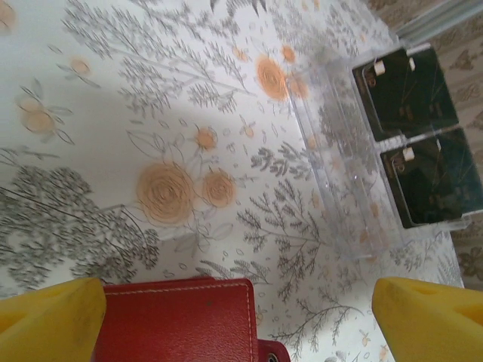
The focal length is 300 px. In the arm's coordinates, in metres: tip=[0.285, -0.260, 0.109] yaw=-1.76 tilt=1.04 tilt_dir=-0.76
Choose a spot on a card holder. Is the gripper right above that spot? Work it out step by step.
Card holder: at (177, 320)
Spot straight below the gripper: (155, 290)
Offset right in the image ≈ 0.011 m
Offset up in the image ≈ -0.014 m
Image right, in the arm's axes = (cos(yaw), sin(yaw)) = (cos(-1.76), sin(-1.76)) = (-0.188, -0.982)
Image up, in the arm's axes = (-sin(yaw), cos(yaw)) = (0.982, -0.188)
Move = offset right · image right + offset up · image up = 0.011 · (-0.188, -0.982) + (-0.014) · (0.982, -0.188) = (-0.016, -0.008) m
Goal = tip + move = (0.285, -0.260) + (-0.016, -0.008) = (0.269, -0.268) m
Distance to move = √((-0.016)² + (-0.008)²) = 0.018 m
Lined up (within 0.02 m)? 0.018 < 0.02, so yes
